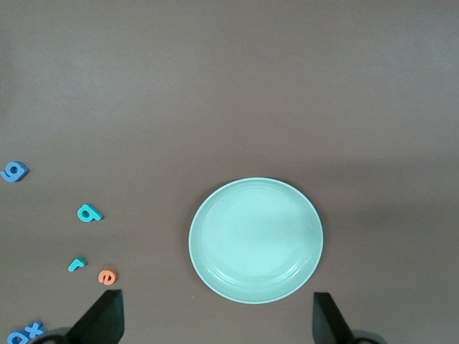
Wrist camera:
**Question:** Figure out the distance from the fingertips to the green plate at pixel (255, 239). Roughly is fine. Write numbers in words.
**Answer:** thirty-four centimetres

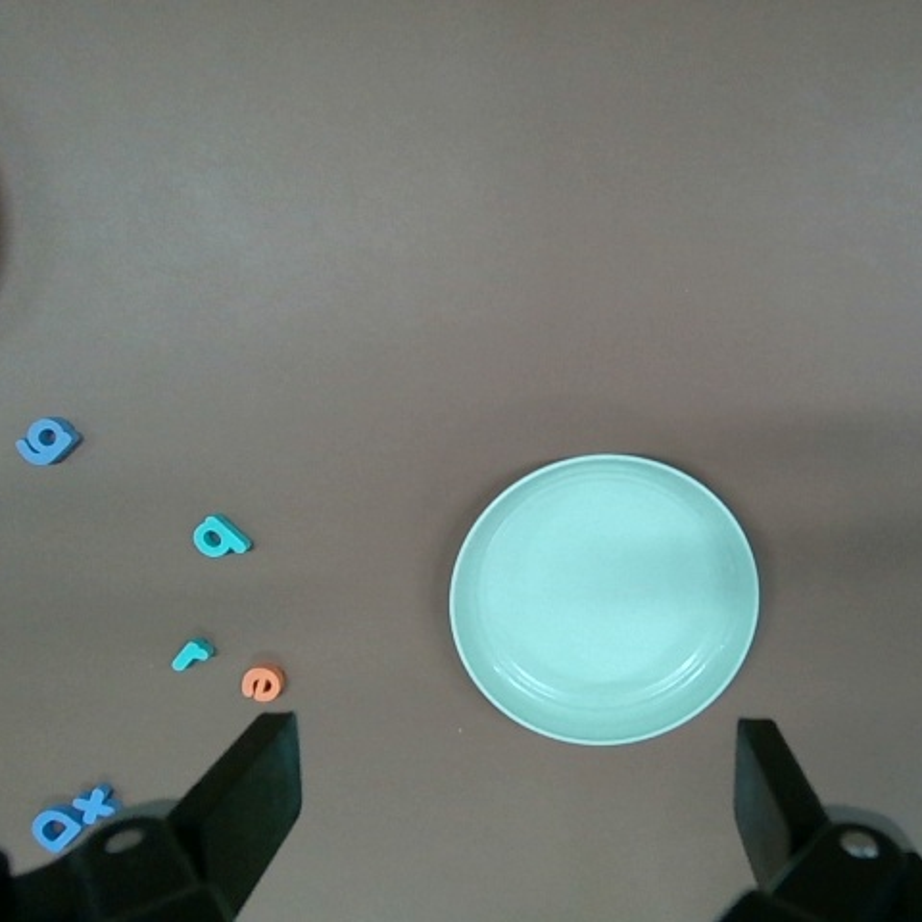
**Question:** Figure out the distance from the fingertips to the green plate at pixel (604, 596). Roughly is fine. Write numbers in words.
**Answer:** thirty-four centimetres

